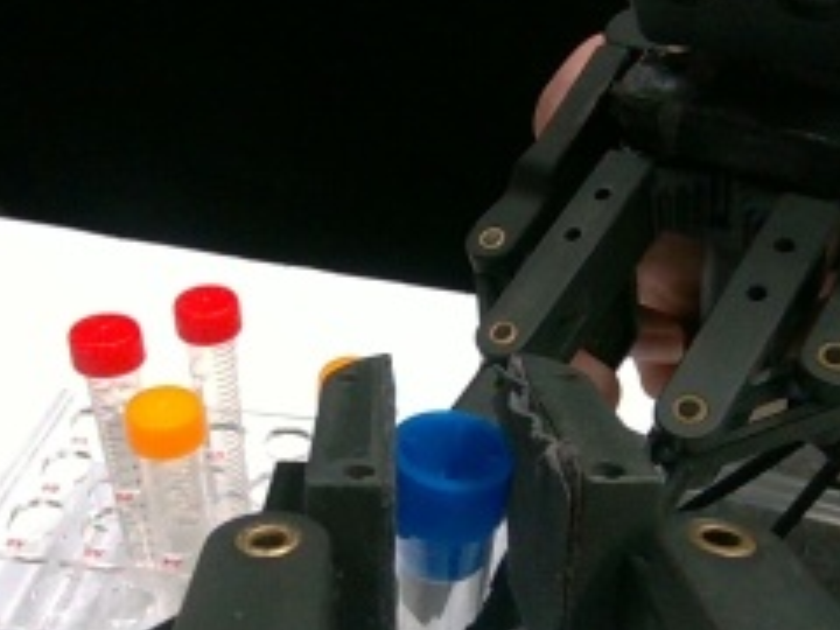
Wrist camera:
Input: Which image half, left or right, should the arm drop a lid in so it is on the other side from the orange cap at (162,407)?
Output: Right
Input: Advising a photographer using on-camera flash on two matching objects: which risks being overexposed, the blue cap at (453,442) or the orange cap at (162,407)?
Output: The blue cap
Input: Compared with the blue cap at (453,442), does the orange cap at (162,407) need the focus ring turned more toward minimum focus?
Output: No
